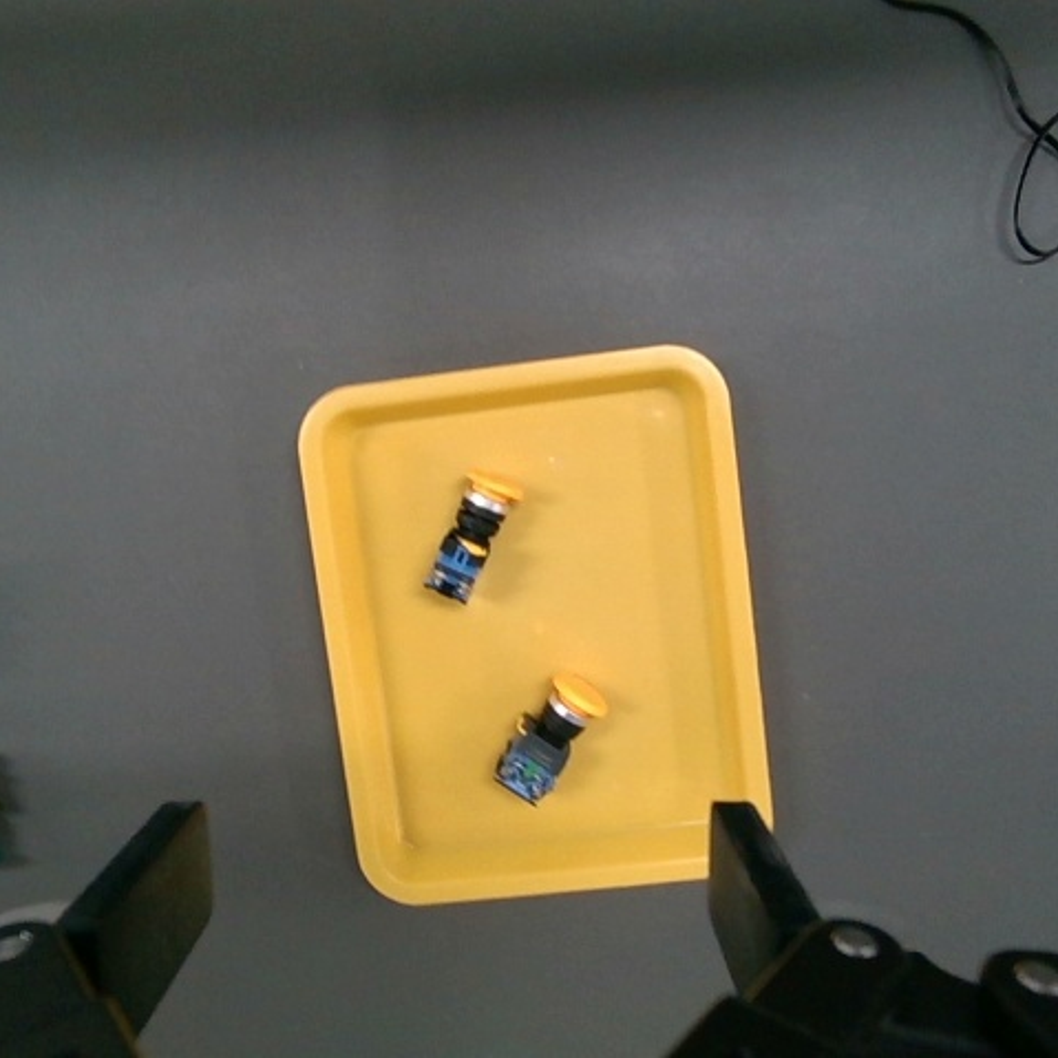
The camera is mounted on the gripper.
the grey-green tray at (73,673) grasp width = No grey-green tray in this image
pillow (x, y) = Can't see any pillow
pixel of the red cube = Red cube not visible
